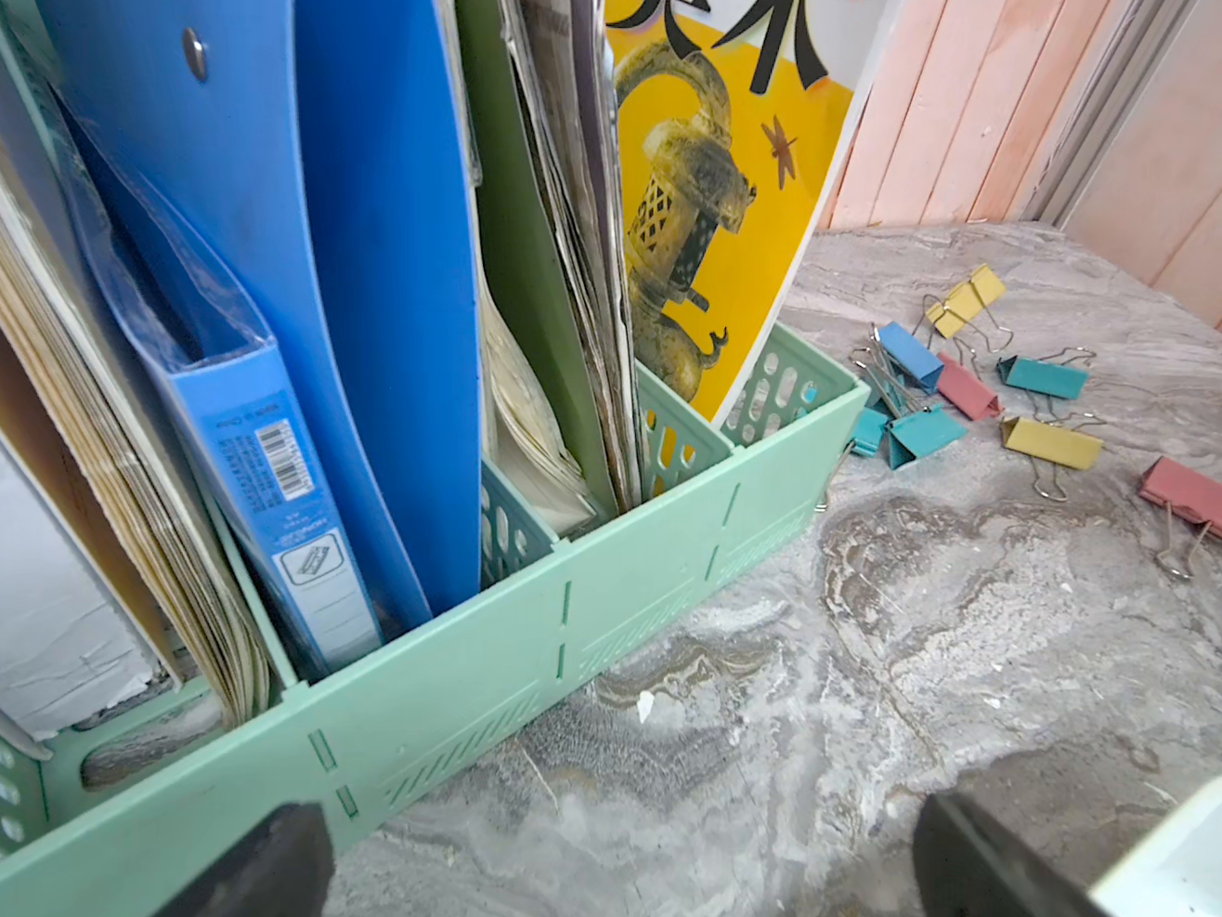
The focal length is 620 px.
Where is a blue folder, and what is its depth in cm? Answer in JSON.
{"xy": [373, 269], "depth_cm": 14.6}
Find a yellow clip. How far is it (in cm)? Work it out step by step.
Pixel: (1036, 439)
Endpoints: (1003, 429), (1098, 456)
Size in pixels = √((1098 − 1003)² + (456 − 429)²) = 99 px
Real size ≈ 5.9 cm
Distance from the camera = focal length × real size ÷ size in pixels = 620 × 5.9 ÷ 99 = 36.9 cm
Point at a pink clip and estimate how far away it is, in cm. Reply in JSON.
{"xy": [1197, 497], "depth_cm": 37.2}
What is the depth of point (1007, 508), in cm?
36.2
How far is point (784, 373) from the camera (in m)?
0.302
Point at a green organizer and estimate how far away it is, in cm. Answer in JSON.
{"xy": [2, 873], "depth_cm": 12.3}
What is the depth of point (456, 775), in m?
0.226
